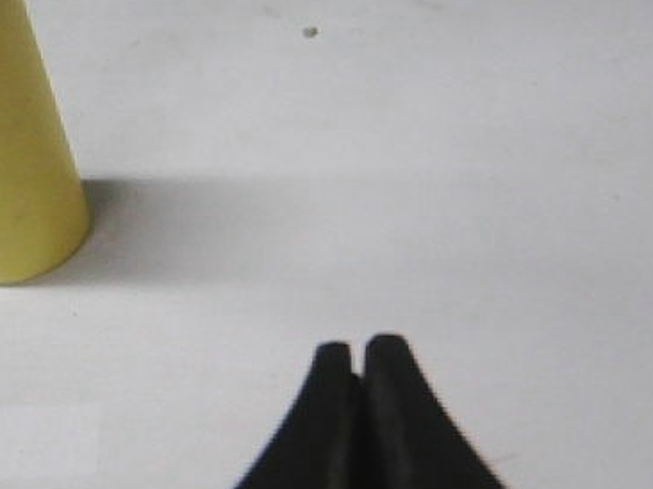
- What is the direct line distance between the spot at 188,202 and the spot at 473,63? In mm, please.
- 183 millimetres.
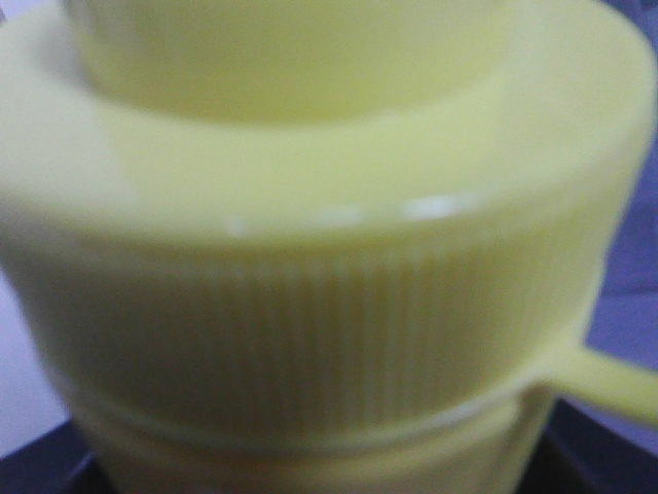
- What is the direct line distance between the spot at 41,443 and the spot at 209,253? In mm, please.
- 44 millimetres.
